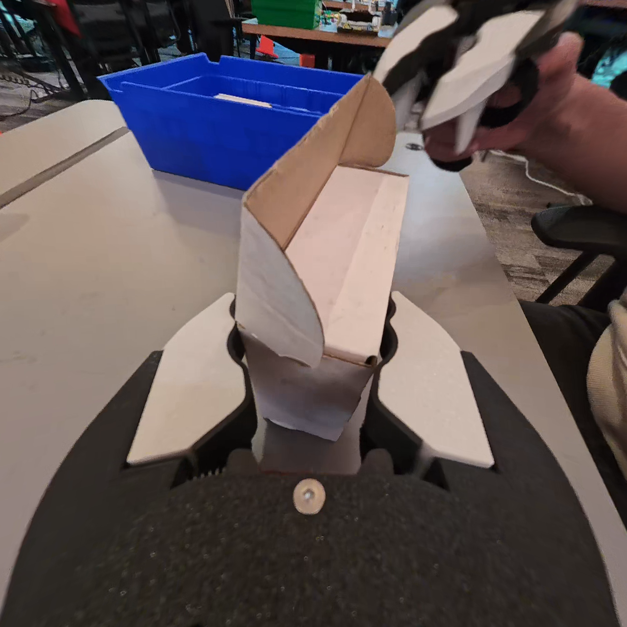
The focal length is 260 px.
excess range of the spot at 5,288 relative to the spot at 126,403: 16 cm
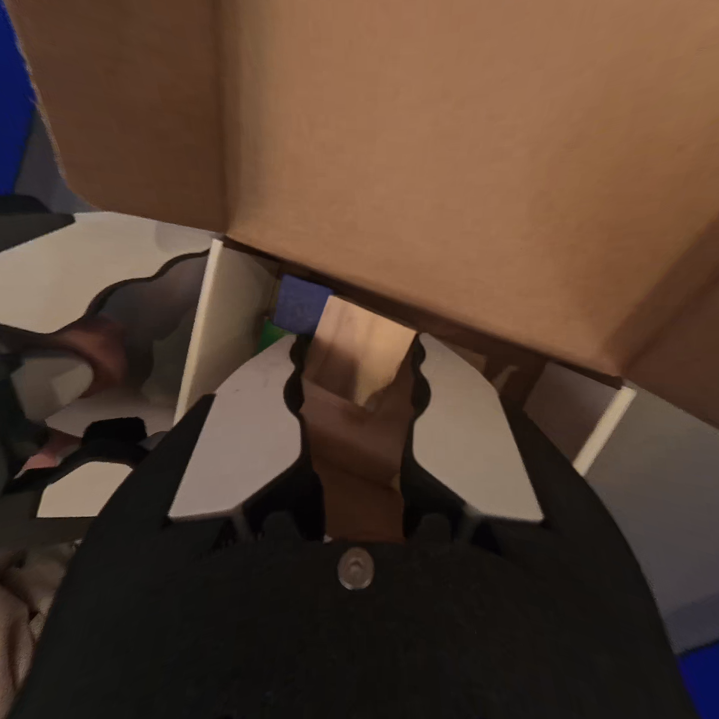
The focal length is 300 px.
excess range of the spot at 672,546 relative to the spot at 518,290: 6 cm
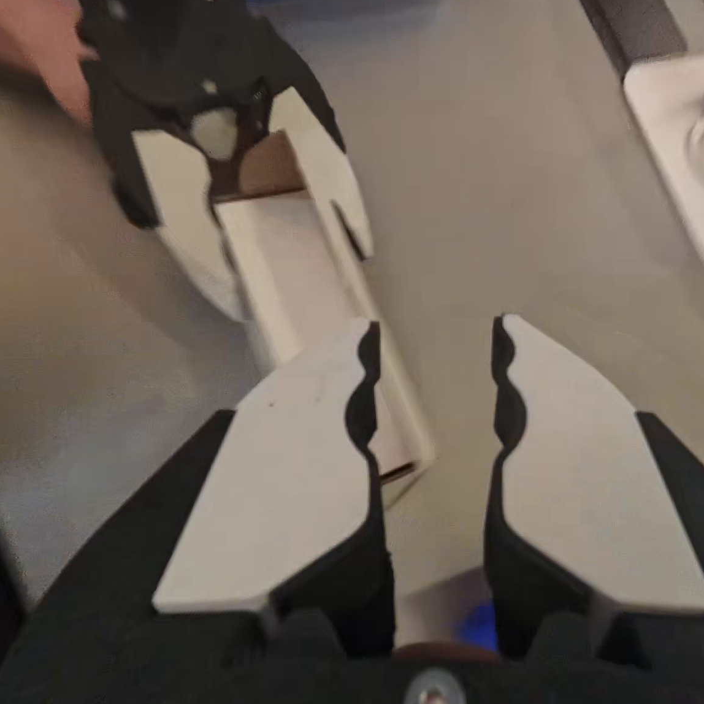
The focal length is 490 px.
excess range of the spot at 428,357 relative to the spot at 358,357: 25 cm
